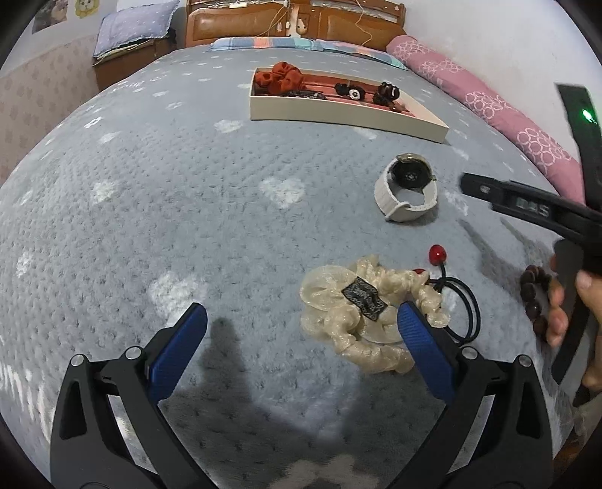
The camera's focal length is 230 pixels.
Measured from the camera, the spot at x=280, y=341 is 11.8 cm away.
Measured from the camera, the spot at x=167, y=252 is 14.4 cm away.
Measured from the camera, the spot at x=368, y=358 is 9.8 cm away.
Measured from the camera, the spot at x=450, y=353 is 6.4 cm away.
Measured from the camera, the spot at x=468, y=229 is 19.8 cm away.
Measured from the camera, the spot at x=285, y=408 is 9.3 cm away.
